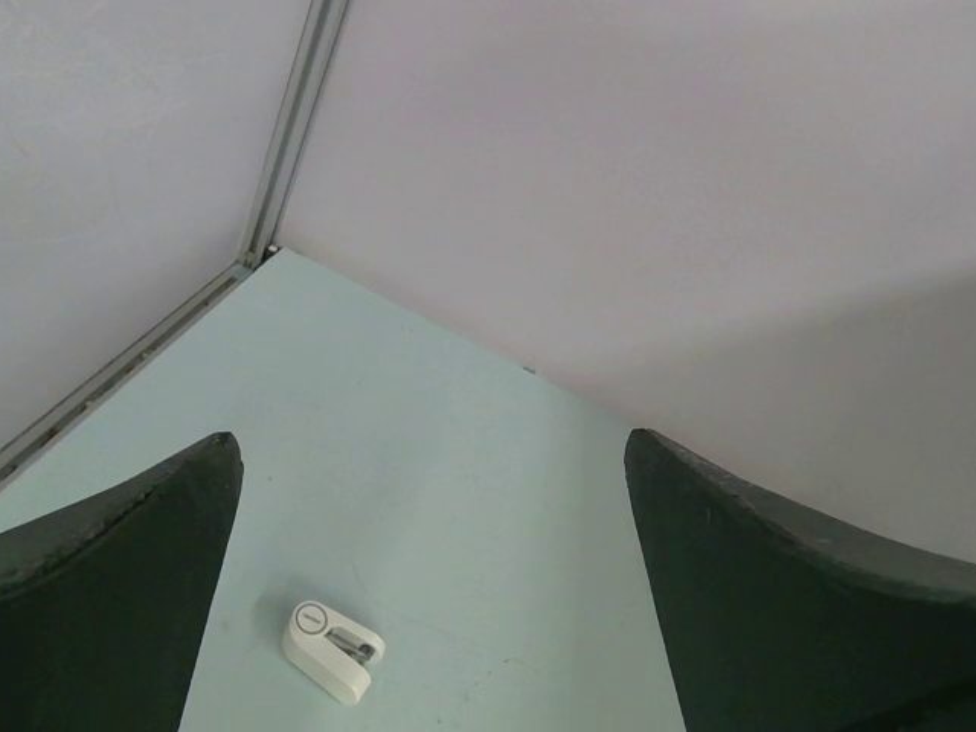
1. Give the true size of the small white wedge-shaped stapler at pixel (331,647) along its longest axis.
around 0.059 m
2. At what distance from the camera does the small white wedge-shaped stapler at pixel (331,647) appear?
The camera is 0.414 m from the small white wedge-shaped stapler at pixel (331,647).
